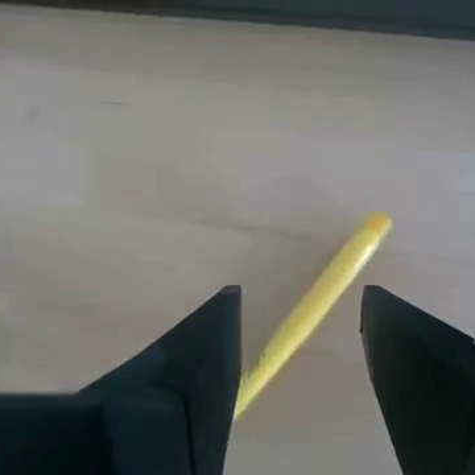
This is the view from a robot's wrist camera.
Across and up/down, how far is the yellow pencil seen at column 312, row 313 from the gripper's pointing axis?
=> Move 0.7 centimetres to the right and 3.7 centimetres down.
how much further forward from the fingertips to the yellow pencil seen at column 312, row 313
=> Close to 6.0 centimetres.
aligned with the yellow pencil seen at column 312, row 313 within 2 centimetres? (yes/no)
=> No.
